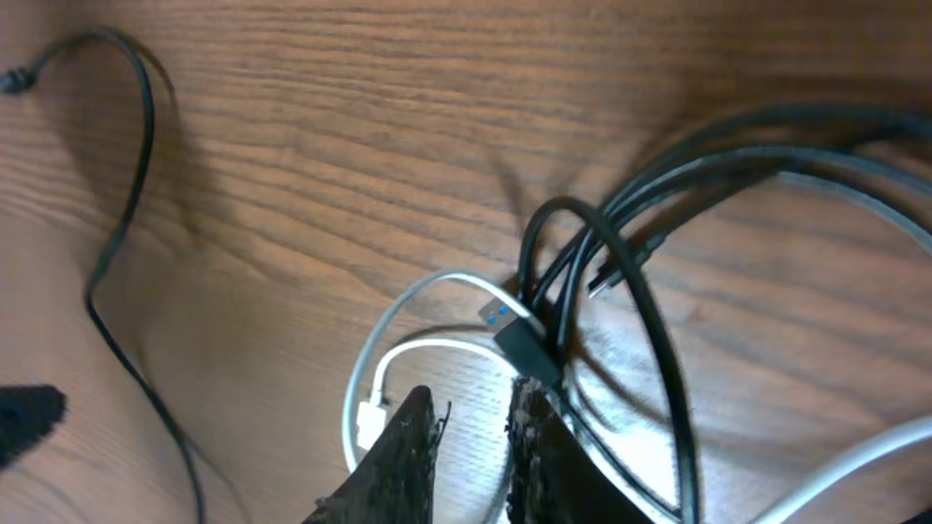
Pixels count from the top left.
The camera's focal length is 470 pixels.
Measured sideways from the fingers, the position of the white connector @ (373, 414) is 1.8 in left.
The white connector @ (373, 414) lies ahead of the gripper tips, along the gripper axis, by 4.4 in.
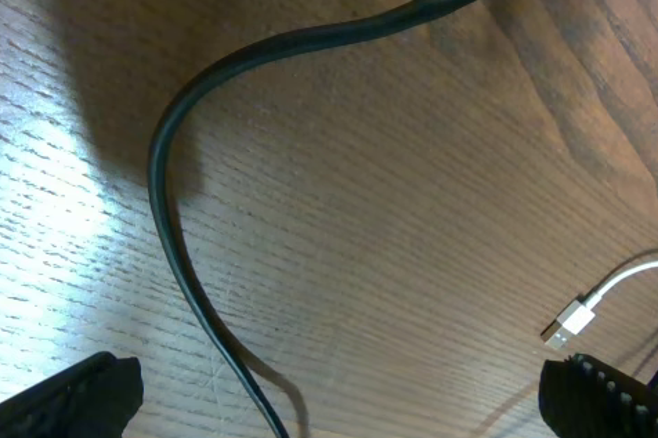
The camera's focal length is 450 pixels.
Measured sideways from the fingers, the position of the white connector @ (577, 315) is 4.5 in right.
The white connector @ (577, 315) lies ahead of the gripper tips, along the gripper axis, by 4.2 in.
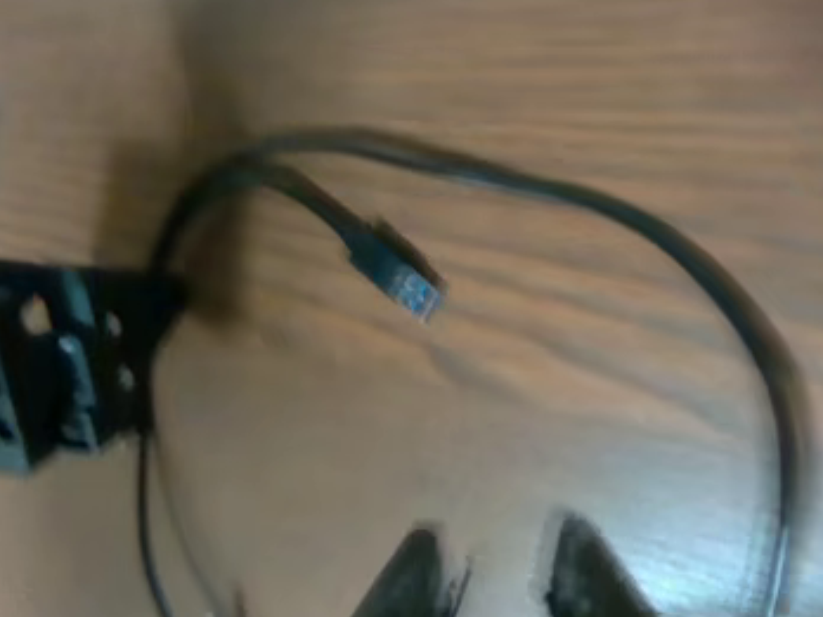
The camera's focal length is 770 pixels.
Measured sideways from the fingers, the position of the black USB plug @ (389, 261) is 1.3 in left.
The black USB plug @ (389, 261) lies ahead of the gripper tips, along the gripper axis, by 7.3 in.
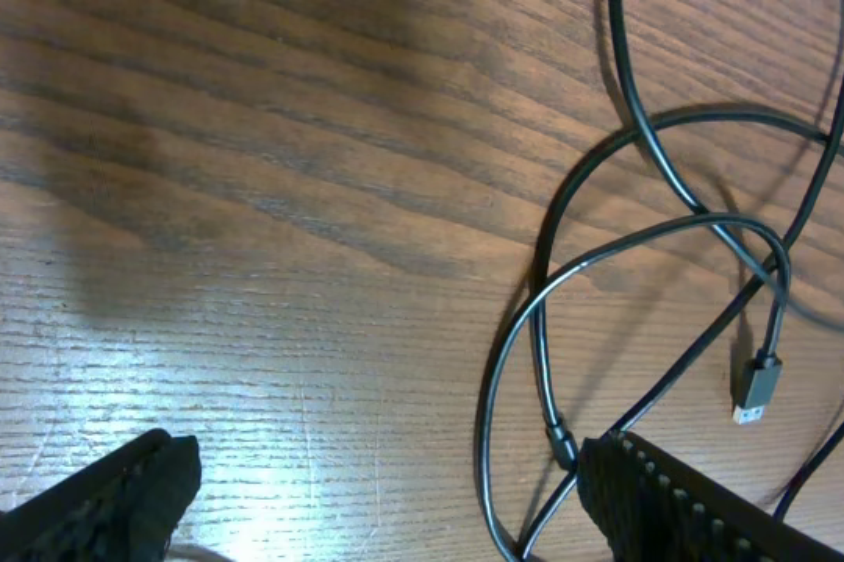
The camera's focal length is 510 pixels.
Measured sideways from the fingers, the position of the black USB plug @ (755, 384) is 7.0 in right.
The black USB plug @ (755, 384) lies ahead of the gripper tips, along the gripper axis, by 5.0 in.
